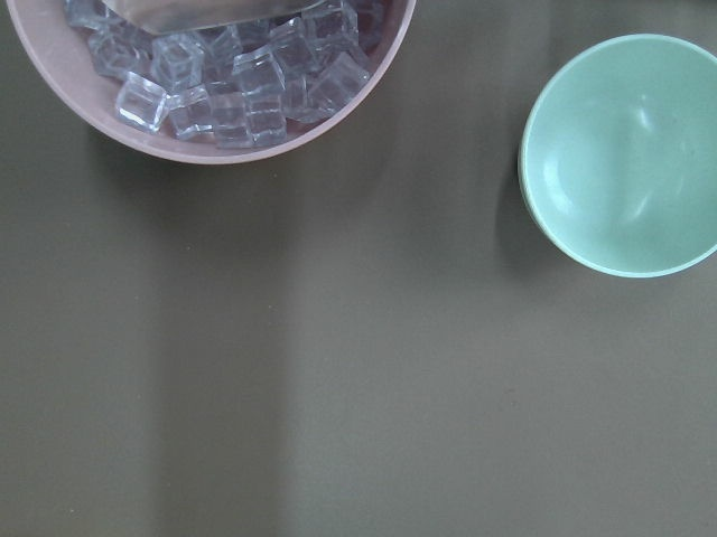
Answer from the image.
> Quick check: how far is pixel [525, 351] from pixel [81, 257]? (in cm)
30.9 cm
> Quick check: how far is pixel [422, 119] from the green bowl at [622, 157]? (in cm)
13.4 cm
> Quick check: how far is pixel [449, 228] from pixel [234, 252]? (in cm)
14.6 cm
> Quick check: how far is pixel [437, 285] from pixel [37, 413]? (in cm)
28.9 cm
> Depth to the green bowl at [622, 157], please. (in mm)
342 mm
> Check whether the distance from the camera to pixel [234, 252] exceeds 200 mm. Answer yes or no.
yes
